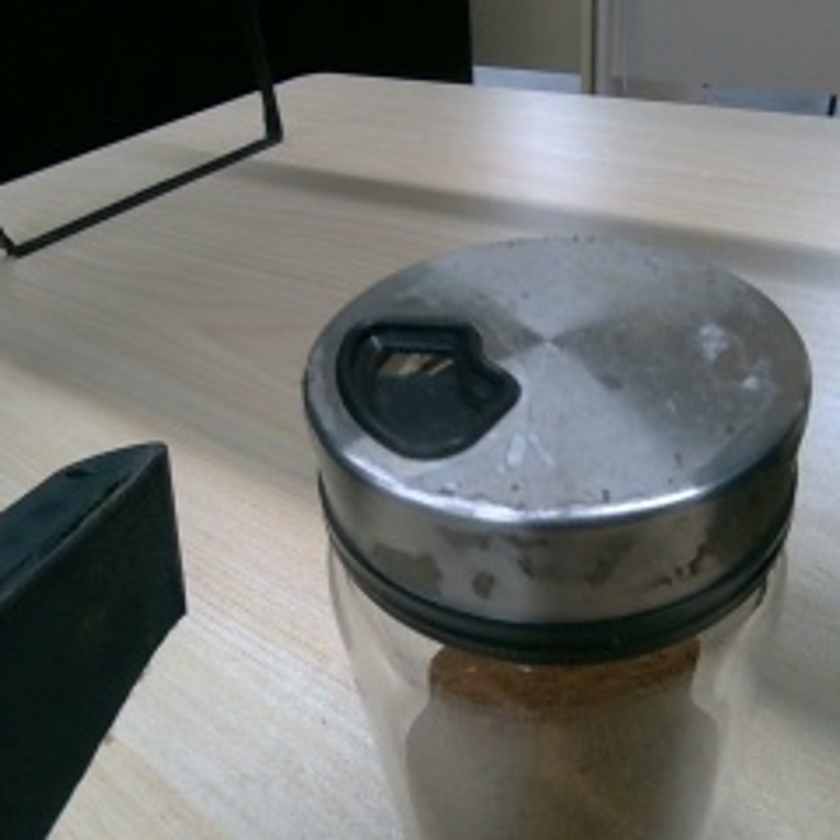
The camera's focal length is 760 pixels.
[request] I need the width of the metal shaker lid near x=561, y=379.
[reply] I'd say 46 mm.
[request] depth from camera for the metal shaker lid near x=561, y=379
[reply] 80 mm.
